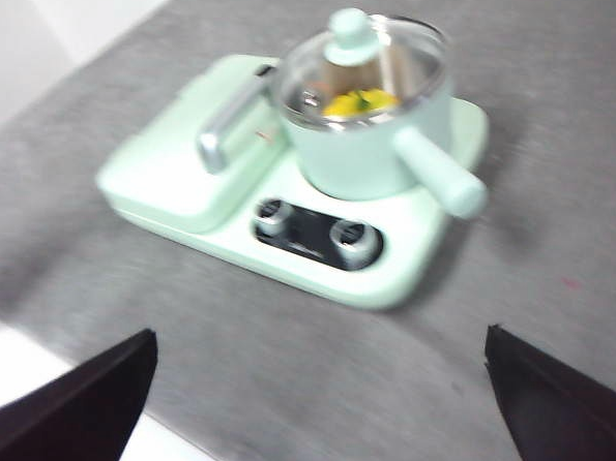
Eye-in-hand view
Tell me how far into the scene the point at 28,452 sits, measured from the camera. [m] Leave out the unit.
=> 0.078
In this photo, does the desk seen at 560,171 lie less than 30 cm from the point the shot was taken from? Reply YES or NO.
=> NO
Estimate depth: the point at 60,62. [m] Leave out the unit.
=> 1.569
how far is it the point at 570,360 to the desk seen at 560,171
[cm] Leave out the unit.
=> 20.2
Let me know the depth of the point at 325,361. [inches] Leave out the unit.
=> 15.4
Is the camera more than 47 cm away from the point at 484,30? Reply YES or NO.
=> YES
